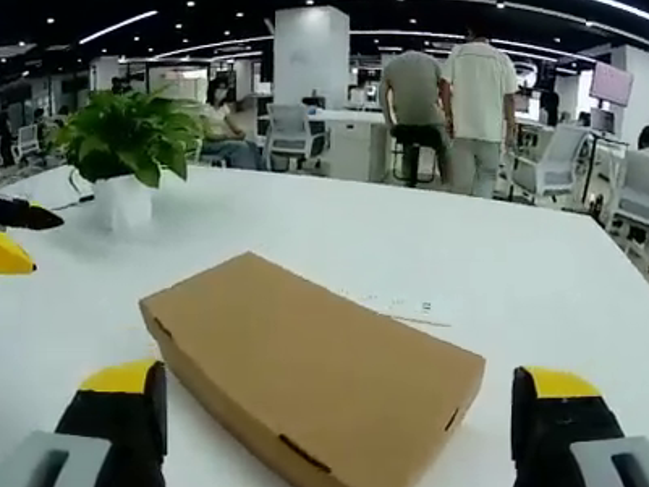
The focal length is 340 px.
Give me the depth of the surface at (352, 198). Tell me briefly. Close to 895 millimeters.
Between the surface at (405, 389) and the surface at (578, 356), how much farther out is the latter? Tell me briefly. About 113 millimeters further away.
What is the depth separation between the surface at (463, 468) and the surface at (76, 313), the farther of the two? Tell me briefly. 171 millimeters farther.
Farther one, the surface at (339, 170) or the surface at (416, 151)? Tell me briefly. It's the surface at (339, 170).
